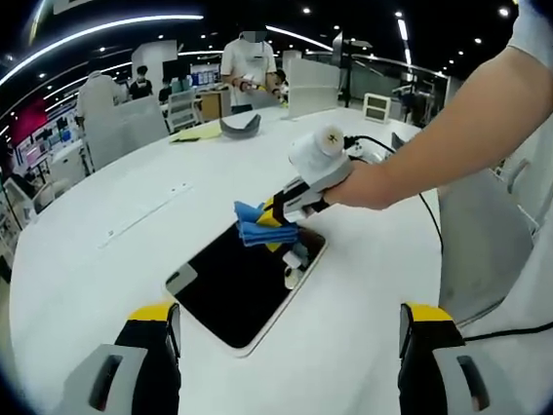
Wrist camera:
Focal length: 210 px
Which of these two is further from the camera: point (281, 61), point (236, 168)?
Point (281, 61)
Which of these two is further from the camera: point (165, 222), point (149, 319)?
Point (165, 222)
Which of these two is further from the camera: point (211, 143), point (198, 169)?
Point (211, 143)
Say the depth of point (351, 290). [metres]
0.262m
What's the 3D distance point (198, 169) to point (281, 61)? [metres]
6.065m
